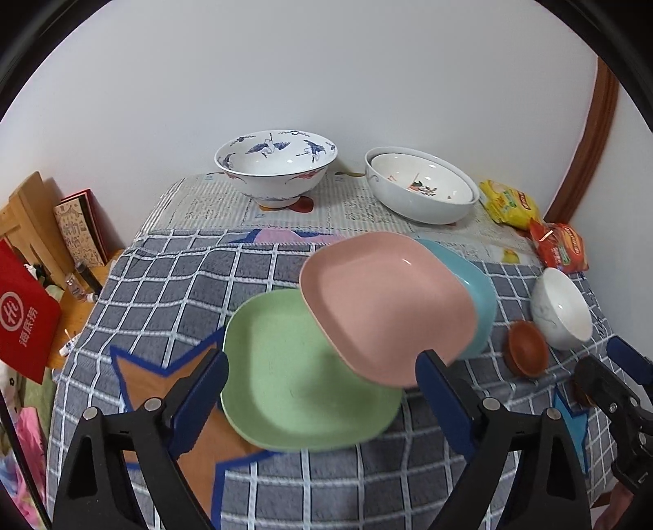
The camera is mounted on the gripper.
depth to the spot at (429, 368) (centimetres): 9
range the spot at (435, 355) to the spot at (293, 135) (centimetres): 42
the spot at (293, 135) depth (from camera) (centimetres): 38
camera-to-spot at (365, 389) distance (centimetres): 20
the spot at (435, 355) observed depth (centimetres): 9
